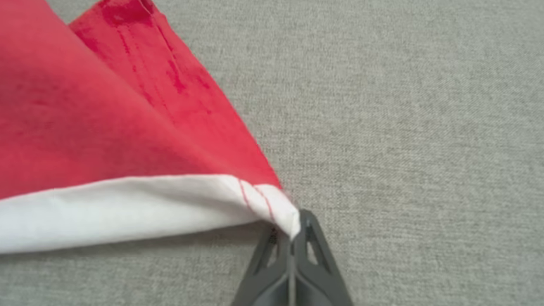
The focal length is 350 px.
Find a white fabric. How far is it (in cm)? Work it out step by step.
Pixel: (130, 207)
Endpoints: (61, 188), (64, 246)
Apparent size = √((64 − 61)² + (246 − 188)²) = 58 px
Actual size ≈ 1.8 cm
Distance from the camera = focal length × actual size ÷ apparent size = 350 × 1.8 ÷ 58 = 10.9 cm
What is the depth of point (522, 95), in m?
0.158
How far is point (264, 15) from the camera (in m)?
0.188
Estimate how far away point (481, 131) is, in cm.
14.4
